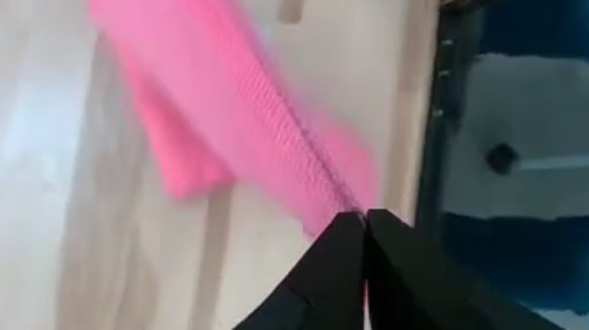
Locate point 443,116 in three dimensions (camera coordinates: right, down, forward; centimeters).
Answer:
(10.8, -3.5, 40.9)

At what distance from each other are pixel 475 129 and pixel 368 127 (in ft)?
3.008

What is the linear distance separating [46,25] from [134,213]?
139 millimetres

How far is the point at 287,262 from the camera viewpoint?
40.0 centimetres

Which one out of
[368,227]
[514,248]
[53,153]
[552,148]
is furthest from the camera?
[552,148]

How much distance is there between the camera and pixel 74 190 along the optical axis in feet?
1.252

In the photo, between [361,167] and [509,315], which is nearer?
[509,315]

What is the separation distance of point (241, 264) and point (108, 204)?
9.8 centimetres

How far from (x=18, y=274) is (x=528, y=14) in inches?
29.82

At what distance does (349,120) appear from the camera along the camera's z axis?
40.4cm

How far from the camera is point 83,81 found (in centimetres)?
38.2

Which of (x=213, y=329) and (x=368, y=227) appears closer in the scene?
(x=368, y=227)

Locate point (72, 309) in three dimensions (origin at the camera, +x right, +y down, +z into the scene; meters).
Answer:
(-0.146, 0.095, 0.382)

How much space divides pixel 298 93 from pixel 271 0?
6.8 cm

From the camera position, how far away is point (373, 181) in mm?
406

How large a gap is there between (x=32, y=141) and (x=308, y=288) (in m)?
0.353

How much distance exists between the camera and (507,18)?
0.878 m

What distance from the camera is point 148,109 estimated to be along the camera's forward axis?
0.385 m

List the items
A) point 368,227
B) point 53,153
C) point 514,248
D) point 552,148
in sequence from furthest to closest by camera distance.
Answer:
point 552,148 > point 514,248 > point 53,153 > point 368,227

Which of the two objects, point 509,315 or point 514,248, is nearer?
point 509,315

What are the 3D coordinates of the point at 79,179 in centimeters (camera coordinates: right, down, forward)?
(-14.2, 1.0, 38.2)

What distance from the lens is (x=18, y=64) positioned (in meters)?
0.377

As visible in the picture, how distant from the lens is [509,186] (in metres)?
1.259
